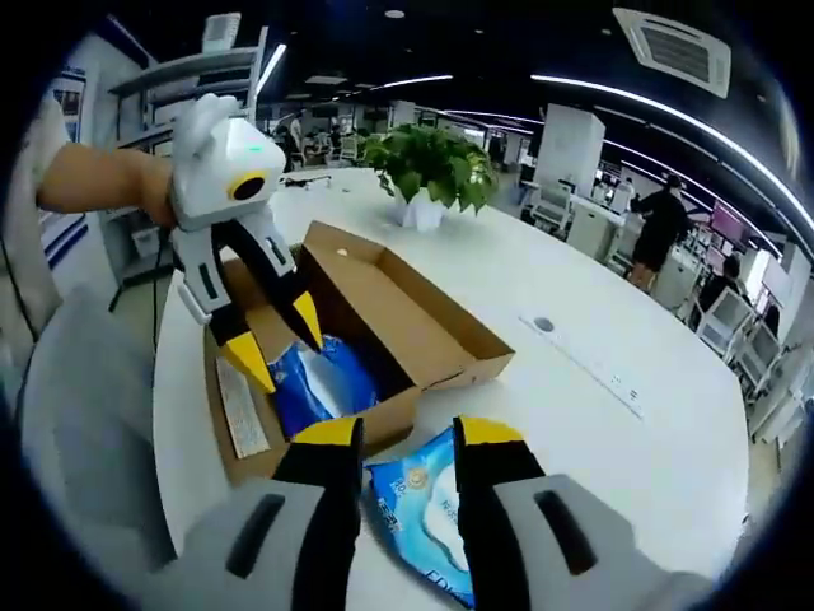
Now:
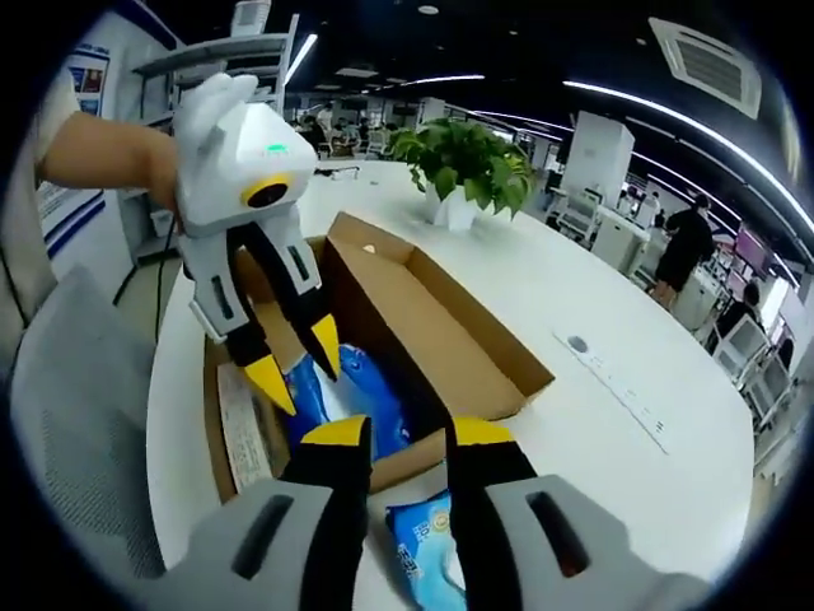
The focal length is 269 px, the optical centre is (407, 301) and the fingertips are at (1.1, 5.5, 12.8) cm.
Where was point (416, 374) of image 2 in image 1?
[383, 351]
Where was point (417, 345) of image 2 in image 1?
[388, 333]
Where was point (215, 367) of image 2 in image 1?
[214, 360]
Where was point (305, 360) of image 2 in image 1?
[292, 349]
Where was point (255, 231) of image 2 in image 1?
[235, 226]
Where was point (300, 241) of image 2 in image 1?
[276, 234]
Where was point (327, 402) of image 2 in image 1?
[311, 383]
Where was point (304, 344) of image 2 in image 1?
[286, 320]
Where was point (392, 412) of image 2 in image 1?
[367, 386]
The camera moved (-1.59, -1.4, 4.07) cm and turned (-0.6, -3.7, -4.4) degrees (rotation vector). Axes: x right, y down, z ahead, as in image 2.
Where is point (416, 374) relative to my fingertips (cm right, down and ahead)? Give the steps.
Match in image 1: (383, 351)
Lens distortion: too large to triangulate
Depth by eye: about 19.0 cm
Right of the camera: about 0.7 cm
Down from the camera: about 5.4 cm
Offset = (right, down, depth) - fingertips = (0.7, 5.4, 19.0) - (1.1, 5.5, 12.8) = (-0.4, -0.1, 6.2) cm
Between the fingers? no
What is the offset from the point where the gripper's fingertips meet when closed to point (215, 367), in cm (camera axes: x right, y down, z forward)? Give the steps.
Match in image 1: (214, 360)
Lens distortion: too large to triangulate
Depth by eye: about 17.6 cm
Right of the camera: about -15.9 cm
Down from the camera: about 5.5 cm
Offset = (right, down, depth) - fingertips = (-15.9, 5.5, 17.6) - (1.1, 5.5, 12.8) = (-17.0, 0.0, 4.8) cm
Between the fingers? no
